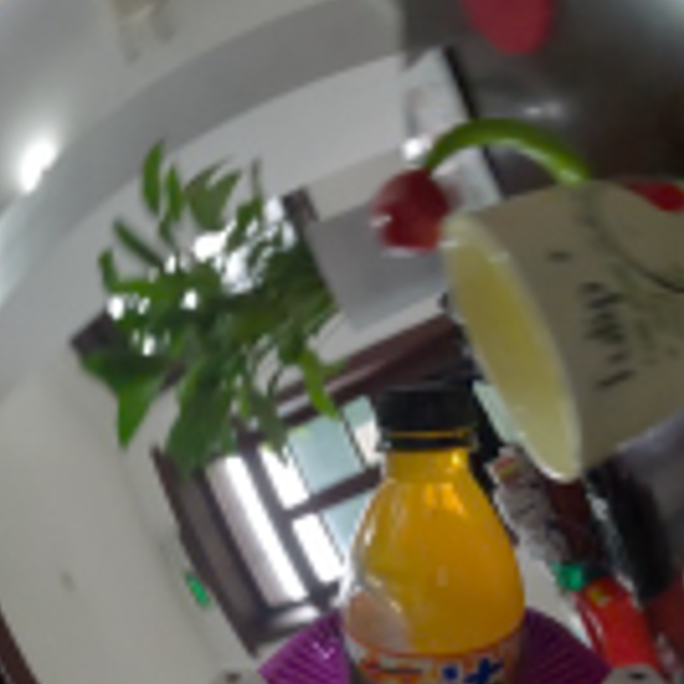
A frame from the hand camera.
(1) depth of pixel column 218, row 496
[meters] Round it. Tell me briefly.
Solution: That's 3.9m.
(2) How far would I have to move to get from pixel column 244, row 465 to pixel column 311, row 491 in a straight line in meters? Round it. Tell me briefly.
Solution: The distance is about 0.7m.
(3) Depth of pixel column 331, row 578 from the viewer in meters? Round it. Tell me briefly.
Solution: 3.6m or so.
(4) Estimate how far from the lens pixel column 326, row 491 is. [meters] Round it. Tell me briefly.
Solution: It's 3.8m away.
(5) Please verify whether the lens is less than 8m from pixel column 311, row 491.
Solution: yes
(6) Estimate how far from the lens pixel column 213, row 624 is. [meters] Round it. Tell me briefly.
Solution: Roughly 3.4m from the viewpoint.
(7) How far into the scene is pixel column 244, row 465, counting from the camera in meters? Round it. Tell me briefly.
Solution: Depth: 4.0m.
